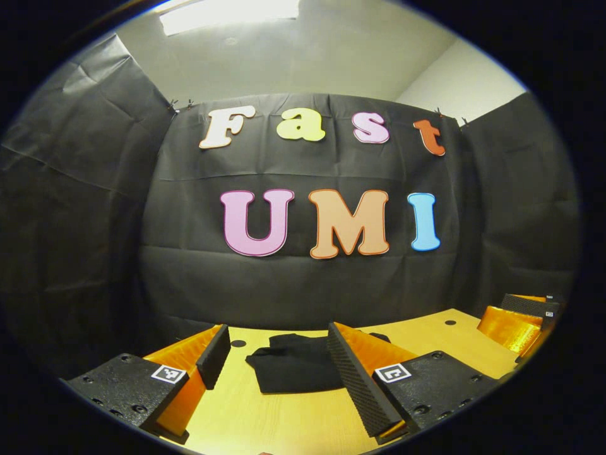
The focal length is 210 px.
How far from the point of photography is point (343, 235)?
30.40 inches

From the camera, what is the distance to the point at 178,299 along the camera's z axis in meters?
0.66

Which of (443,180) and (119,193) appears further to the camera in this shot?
(443,180)

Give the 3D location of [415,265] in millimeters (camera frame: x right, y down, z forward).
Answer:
(488, 181, 748)

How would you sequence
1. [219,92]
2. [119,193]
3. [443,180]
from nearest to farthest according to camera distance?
[119,193], [443,180], [219,92]

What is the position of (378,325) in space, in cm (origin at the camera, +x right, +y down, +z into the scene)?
(33.3, 46.3, 71.5)

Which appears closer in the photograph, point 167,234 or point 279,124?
point 167,234

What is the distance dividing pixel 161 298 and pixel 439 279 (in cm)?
123.2

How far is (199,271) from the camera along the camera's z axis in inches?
27.60

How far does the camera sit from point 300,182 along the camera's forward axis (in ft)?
2.64

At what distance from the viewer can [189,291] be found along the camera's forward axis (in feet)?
2.22

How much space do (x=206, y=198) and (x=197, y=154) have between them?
0.30m

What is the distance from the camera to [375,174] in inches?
31.86

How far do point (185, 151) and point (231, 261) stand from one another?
0.70 meters

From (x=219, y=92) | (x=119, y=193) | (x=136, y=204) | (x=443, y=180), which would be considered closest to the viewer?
(x=119, y=193)

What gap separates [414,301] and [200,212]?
1.03m

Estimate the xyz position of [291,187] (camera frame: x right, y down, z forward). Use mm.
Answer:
(-43, -186, 799)

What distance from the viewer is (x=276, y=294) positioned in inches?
28.29

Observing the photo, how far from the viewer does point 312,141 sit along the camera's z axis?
2.789 ft

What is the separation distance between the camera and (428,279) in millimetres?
734

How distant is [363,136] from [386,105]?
0.37m

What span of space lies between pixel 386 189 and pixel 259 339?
2.702ft
